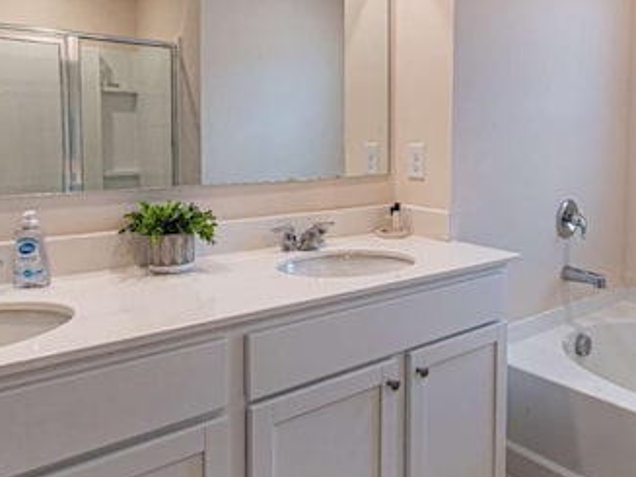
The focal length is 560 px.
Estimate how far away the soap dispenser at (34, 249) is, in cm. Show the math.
Endpoints: (29, 210), (32, 287)
Actual size ~ 18.3 cm
Apparent size = sqrt((32 - 29)**2 + (287 - 210)**2) = 77 px
Depth = focal length * actual size / apparent size = 560 * 18.3 / 77 = 133.1 cm
